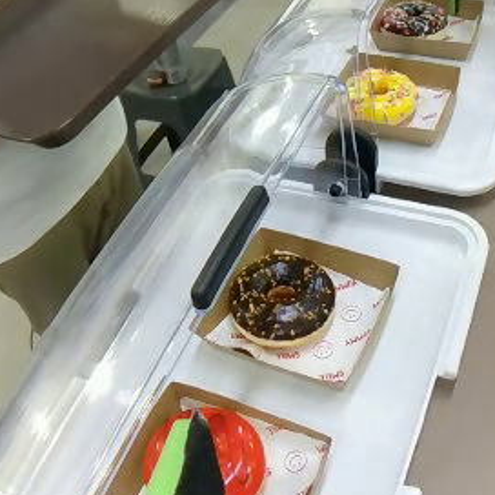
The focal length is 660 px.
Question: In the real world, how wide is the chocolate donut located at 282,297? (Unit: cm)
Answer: 9.1 cm wide.

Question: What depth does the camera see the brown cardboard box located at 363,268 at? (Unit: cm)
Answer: About 59.4 cm from the camera.

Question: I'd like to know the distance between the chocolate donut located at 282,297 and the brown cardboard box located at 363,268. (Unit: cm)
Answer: Estimated: 8.0 cm.

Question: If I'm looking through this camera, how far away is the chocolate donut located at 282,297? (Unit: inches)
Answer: The camera is 22.1 in from the chocolate donut located at 282,297.

